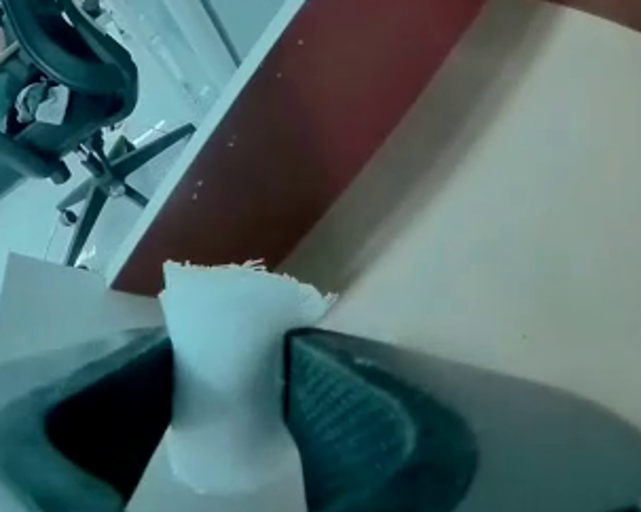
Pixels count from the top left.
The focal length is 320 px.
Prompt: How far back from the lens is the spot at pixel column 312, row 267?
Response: 19.5 cm

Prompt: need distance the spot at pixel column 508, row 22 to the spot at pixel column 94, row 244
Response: 111.7 cm

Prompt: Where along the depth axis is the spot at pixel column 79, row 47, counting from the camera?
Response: 44.1 cm

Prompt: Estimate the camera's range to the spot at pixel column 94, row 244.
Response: 87.4 cm

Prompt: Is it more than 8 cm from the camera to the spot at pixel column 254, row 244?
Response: yes

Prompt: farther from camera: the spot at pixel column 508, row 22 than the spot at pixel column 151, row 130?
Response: no

